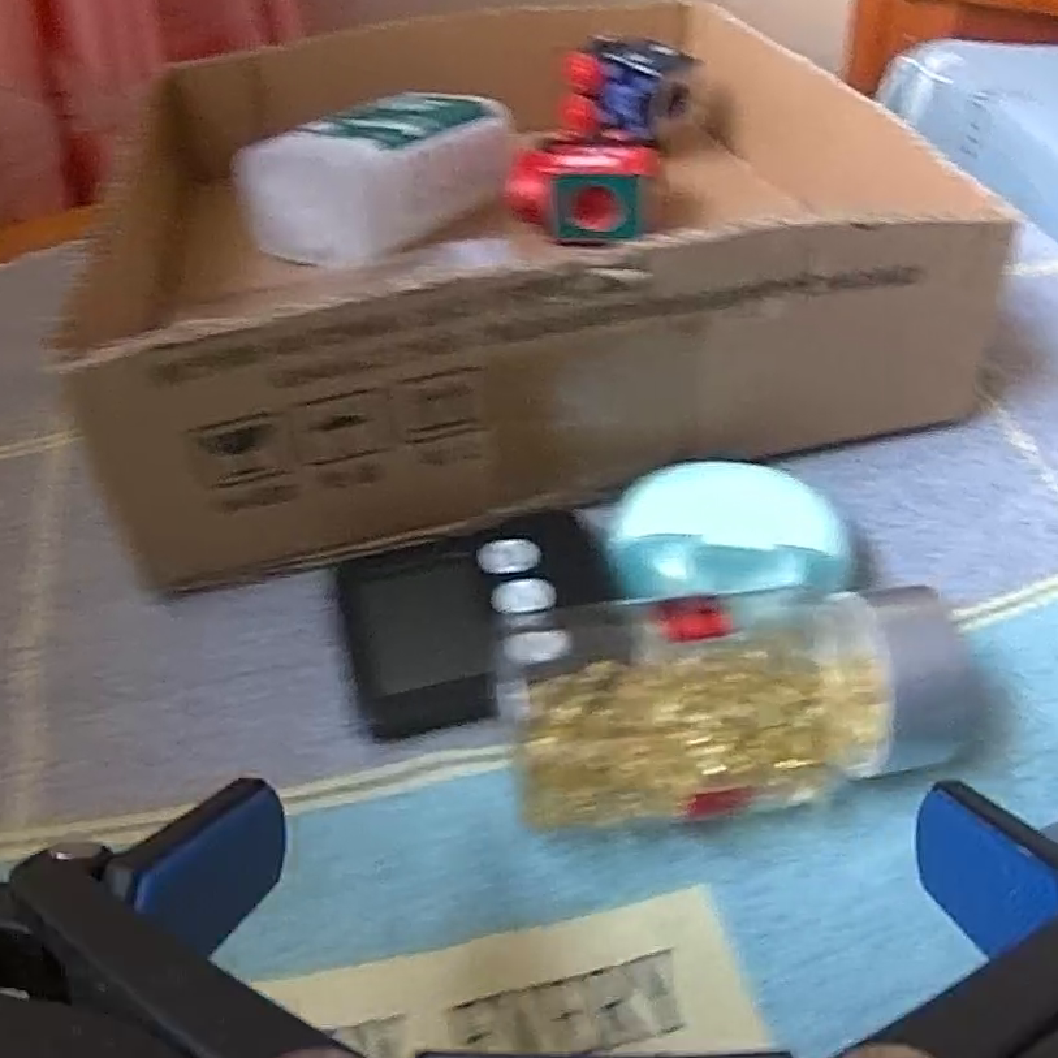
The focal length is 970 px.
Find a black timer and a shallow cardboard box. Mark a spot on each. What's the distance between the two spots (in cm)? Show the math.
Black timer: at (420, 609), depth ≈ 23.3 cm
Shallow cardboard box: at (262, 410), depth ≈ 21.1 cm
Gap across the image ≈ 5.7 cm
Depth gap = 23.3 - 21.1 = 2.2 cm
Total distance = sqrt(gap across the image^2 + depth gap^2) = sqrt(5.7^2 + 2.2^2) = 6.1 cm
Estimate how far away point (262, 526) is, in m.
0.23
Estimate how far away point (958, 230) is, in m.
0.24
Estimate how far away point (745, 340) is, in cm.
24.3
